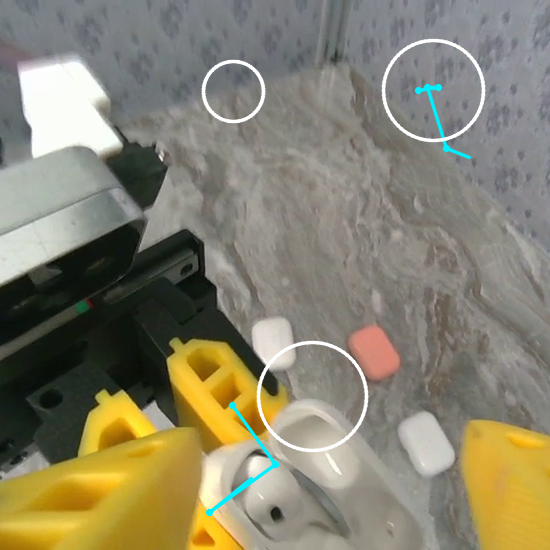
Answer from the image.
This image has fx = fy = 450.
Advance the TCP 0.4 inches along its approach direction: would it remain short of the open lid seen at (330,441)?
yes

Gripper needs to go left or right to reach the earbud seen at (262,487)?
left

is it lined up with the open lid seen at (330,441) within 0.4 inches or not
no

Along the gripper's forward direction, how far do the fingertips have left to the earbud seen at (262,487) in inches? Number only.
0.4

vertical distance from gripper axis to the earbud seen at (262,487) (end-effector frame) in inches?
down: 1.1

